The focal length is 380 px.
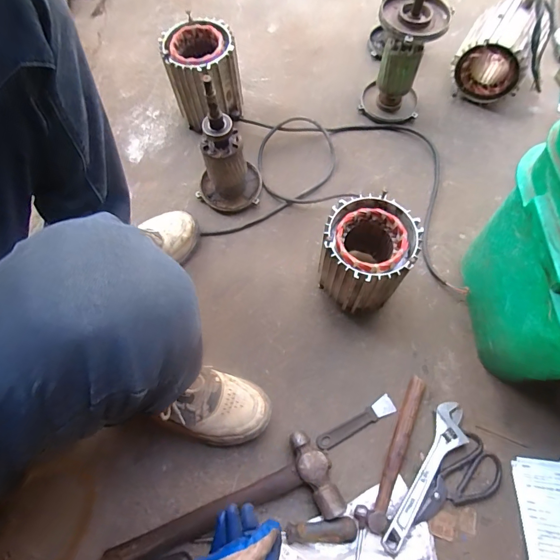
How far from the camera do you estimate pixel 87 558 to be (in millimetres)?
570

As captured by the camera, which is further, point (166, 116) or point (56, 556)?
point (166, 116)

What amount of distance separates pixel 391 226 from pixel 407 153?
12.46 inches

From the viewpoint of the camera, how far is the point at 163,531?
56.6 cm

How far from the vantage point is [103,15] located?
1.036 metres

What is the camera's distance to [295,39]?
0.989 metres

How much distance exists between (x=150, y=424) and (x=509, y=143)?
93.7 centimetres

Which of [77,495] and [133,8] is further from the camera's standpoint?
[133,8]

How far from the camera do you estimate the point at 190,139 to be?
873mm

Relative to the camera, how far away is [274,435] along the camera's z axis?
627 mm

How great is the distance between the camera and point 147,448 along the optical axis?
626mm

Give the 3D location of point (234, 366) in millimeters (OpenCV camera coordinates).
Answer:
(-83, 155, 676)

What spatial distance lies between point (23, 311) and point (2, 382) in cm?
4.5

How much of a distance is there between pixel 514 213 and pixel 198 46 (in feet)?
2.218

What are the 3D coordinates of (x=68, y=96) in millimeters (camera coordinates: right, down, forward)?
(-239, -206, 423)

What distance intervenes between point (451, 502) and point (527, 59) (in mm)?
850

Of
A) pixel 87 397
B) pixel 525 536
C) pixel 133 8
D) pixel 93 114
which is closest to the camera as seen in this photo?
pixel 87 397

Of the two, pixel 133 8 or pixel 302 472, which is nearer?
pixel 302 472

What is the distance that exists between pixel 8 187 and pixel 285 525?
591 mm

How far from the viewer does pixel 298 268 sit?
0.740 metres

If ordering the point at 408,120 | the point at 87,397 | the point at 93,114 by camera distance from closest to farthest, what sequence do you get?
the point at 87,397
the point at 93,114
the point at 408,120

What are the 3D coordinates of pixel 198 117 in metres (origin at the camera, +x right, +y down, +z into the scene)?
(-0.180, -0.360, 0.830)

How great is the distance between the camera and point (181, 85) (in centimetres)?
75.9
